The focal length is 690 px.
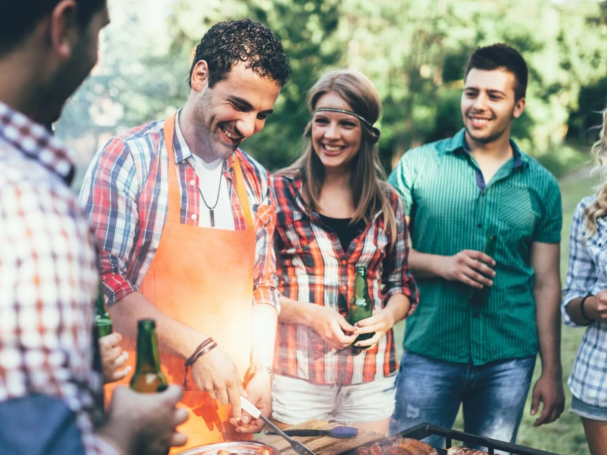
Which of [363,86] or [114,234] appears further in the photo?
[363,86]

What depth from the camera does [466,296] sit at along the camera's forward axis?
397cm

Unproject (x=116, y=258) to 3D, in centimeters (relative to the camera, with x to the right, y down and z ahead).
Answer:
(-75, 12, 274)

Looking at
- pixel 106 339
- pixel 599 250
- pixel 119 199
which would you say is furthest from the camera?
pixel 599 250

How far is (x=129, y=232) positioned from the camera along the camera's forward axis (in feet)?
9.06

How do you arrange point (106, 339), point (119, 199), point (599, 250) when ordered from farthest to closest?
point (599, 250)
point (119, 199)
point (106, 339)

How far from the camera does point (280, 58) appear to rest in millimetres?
2978

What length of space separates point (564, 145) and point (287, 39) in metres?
19.3

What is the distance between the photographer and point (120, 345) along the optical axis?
259 cm

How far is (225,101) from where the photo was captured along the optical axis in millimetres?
2900

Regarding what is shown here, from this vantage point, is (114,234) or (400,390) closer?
(114,234)

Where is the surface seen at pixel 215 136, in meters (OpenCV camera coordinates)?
(-0.37, -0.39, 2.96)

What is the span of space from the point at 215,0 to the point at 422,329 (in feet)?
83.9

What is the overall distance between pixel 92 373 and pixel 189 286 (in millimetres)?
1566

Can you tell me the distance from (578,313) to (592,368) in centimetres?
28

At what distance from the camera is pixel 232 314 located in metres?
3.04

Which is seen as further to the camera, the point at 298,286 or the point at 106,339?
the point at 298,286

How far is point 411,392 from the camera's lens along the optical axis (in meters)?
4.00

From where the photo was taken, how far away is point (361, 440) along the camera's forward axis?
2916 millimetres

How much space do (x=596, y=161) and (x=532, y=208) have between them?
0.42 metres

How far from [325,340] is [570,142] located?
41.3 m

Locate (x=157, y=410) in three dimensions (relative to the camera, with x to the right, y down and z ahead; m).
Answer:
(-0.29, 0.36, 1.33)

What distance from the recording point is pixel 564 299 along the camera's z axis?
12.0 ft
